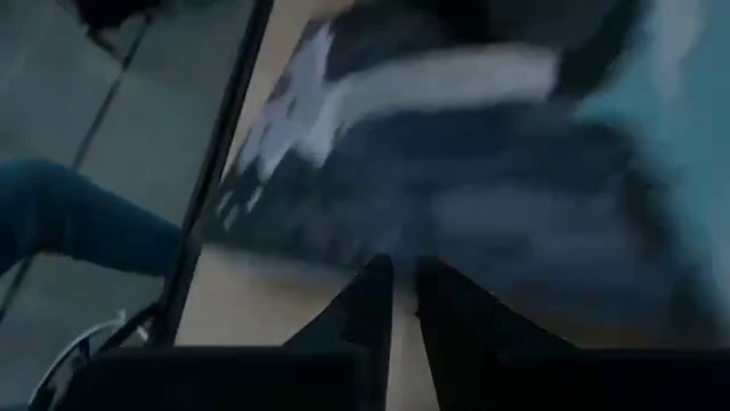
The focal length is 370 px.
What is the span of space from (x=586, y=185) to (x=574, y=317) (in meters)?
0.039

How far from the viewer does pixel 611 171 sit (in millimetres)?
109

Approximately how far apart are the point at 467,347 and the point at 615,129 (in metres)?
0.090

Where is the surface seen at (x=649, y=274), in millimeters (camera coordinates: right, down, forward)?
(75, 18, 97)

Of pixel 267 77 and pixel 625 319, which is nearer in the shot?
pixel 625 319

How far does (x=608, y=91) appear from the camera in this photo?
0.119m

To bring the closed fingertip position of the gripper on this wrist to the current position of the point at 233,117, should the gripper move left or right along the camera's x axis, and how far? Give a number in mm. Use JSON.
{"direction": "left", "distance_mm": 99}

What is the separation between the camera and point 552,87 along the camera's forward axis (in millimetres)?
125

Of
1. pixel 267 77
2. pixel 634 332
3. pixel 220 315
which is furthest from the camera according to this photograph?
pixel 267 77

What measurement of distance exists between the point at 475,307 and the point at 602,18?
0.122 metres

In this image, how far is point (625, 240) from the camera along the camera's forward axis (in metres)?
0.101

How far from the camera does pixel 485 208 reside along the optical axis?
0.119 metres

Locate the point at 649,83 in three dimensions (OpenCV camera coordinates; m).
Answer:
(0.089, -0.039, 0.115)

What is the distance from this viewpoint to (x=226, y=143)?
0.235 meters

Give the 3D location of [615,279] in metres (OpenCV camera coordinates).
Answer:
(0.067, 0.019, 0.099)

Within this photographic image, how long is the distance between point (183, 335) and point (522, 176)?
6.29 inches

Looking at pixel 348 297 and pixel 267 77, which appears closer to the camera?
pixel 348 297

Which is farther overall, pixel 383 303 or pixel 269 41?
pixel 269 41

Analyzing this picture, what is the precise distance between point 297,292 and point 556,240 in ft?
0.330

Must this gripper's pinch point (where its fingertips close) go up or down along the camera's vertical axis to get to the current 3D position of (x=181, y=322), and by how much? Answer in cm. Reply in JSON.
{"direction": "down", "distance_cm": 3.6}

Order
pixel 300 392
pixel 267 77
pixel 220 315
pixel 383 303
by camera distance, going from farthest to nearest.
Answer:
1. pixel 267 77
2. pixel 220 315
3. pixel 383 303
4. pixel 300 392

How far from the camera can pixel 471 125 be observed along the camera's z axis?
0.431 ft

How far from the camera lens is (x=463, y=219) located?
0.120m

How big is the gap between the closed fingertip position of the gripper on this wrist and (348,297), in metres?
0.036

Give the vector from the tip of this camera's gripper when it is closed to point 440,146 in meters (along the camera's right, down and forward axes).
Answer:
(0.016, -0.040, 0.024)

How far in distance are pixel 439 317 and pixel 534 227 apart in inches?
1.91

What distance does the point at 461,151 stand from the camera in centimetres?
12.9
